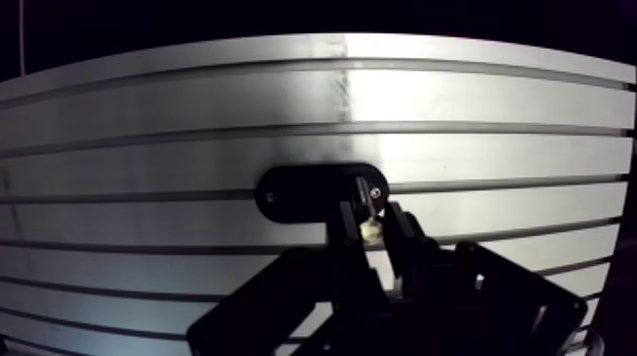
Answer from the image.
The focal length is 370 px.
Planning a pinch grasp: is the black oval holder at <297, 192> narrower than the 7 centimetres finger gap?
yes
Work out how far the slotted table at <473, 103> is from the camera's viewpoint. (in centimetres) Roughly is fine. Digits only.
27
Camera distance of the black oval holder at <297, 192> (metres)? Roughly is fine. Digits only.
0.28
